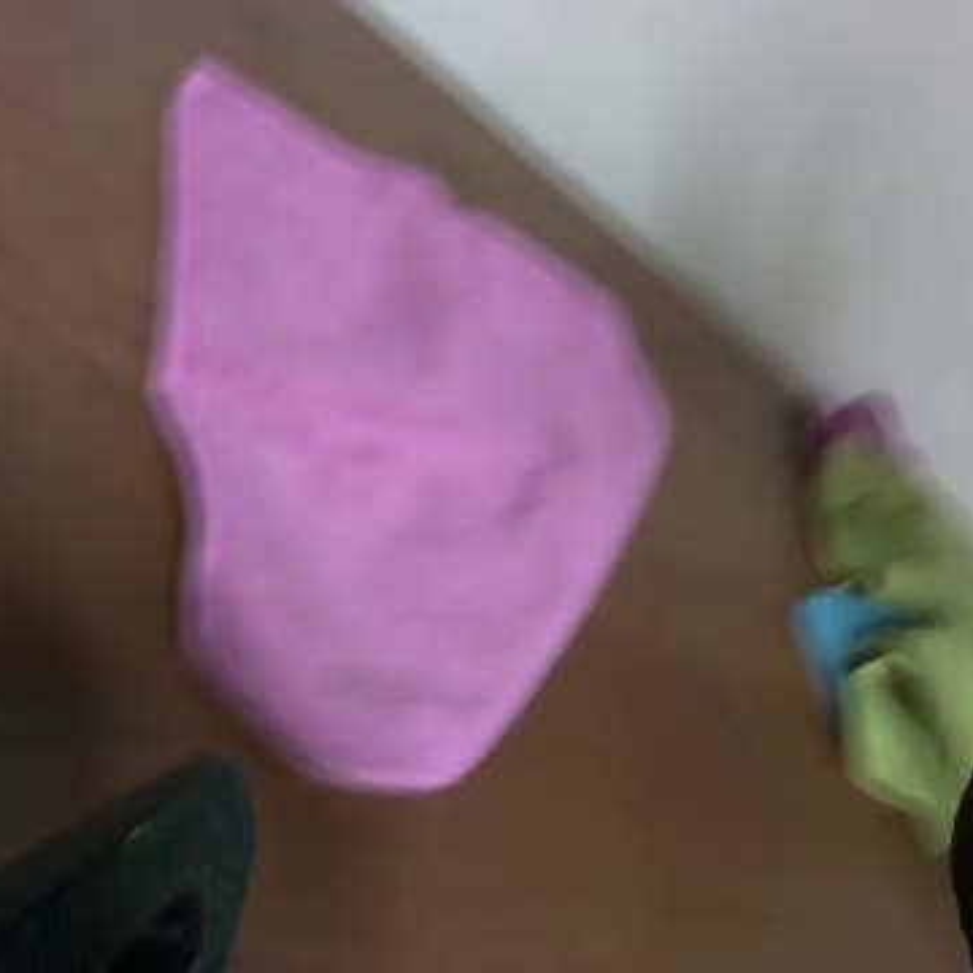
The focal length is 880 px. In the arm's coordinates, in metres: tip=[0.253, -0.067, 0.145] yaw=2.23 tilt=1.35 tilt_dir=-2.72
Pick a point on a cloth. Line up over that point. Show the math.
Cloth: at (412, 409)
Going straight down, the gripper lands: below the picture
Error right in the picture ≈ 0.049 m
Error up in the picture ≈ 0.229 m
Picture right, in the arm's axes = (cos(yaw), sin(yaw)) = (cos(2.23), sin(2.23)) = (-0.612, 0.790)
Picture up, in the arm's axes = (-sin(yaw), cos(yaw)) = (-0.790, -0.612)
Move = error right × picture right + error up × picture up = 0.049 × (-0.612, 0.790) + 0.229 × (-0.790, -0.612) = (-0.211, -0.101) m
Goal = tip + move = (0.253, -0.067) + (-0.211, -0.101) = (0.042, -0.168) m
Distance to move = √((-0.211)² + (-0.101)²) = 0.234 m
Lined up before the move (within 0.02 m)? 0.234 ≥ 0.02, so no
